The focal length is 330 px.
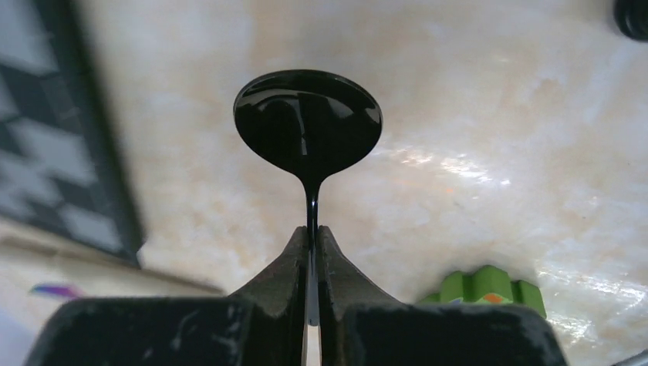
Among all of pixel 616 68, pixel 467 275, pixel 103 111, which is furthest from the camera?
pixel 467 275

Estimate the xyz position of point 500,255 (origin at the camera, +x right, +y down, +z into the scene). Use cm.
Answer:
(9.7, 4.0, 18.3)

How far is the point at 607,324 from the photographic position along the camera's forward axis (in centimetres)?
19.9

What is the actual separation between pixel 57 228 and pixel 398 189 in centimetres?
25.5

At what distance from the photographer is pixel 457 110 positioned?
5.35 inches

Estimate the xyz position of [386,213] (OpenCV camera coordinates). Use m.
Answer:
(0.035, 0.017, 0.184)

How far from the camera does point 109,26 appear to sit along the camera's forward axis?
15.0 centimetres

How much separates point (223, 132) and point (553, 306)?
0.219 meters

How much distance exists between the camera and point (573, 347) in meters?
0.222

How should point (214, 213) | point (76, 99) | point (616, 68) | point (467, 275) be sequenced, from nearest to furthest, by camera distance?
1. point (616, 68)
2. point (76, 99)
3. point (467, 275)
4. point (214, 213)

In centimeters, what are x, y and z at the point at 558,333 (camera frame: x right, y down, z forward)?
(15.4, 9.9, 21.6)

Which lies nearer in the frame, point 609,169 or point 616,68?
point 616,68

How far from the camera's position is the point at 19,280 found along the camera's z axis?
1.202ft

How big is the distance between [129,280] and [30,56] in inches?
8.76

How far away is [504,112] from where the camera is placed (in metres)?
0.131

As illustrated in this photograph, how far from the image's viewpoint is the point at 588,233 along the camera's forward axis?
0.520 feet

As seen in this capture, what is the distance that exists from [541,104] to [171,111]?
16.9cm

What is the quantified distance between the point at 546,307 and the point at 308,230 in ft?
0.553

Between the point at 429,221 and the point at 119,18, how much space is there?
17.7 centimetres

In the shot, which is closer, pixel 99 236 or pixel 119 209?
pixel 119 209

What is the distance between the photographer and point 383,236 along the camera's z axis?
197 mm

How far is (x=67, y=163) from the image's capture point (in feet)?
0.628
